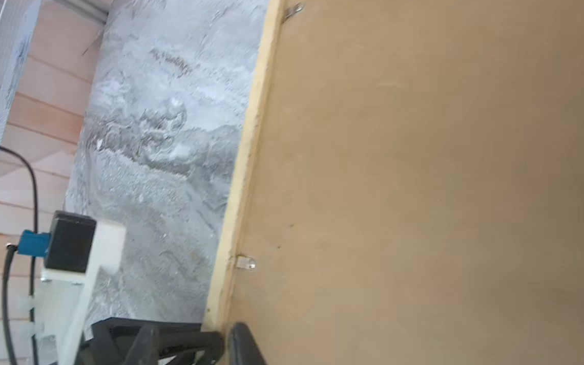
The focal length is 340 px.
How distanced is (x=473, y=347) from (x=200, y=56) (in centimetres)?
32.4

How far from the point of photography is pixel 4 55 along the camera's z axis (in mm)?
413

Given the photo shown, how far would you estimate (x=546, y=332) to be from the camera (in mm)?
173

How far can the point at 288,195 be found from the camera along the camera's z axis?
0.25 m

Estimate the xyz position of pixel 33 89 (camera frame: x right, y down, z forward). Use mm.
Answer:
(-485, -164, 540)

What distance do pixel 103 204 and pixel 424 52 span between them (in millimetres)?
413

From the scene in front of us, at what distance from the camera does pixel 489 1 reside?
0.20 m

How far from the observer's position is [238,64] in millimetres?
328

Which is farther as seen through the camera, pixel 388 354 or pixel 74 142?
pixel 74 142

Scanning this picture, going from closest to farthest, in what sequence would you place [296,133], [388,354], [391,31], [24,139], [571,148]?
[571,148]
[388,354]
[391,31]
[296,133]
[24,139]

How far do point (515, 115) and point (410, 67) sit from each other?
0.184 feet

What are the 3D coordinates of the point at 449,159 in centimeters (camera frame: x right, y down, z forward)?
(7.5, -1.2, 20.2)

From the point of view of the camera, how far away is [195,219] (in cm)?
32.1

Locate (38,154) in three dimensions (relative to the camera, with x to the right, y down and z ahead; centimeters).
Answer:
(-48.0, -4.5, 55.5)

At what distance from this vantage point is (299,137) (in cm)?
25.7

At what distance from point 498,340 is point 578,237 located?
4.9 cm

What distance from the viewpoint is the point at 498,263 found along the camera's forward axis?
0.604ft

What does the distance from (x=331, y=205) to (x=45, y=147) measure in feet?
1.96

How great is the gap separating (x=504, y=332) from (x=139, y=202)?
33.7 centimetres

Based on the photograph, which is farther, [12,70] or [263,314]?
[12,70]

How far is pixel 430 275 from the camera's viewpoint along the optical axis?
19.8cm

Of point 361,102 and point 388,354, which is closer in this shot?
point 388,354

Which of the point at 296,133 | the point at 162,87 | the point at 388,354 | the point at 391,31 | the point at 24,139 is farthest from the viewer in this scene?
the point at 24,139
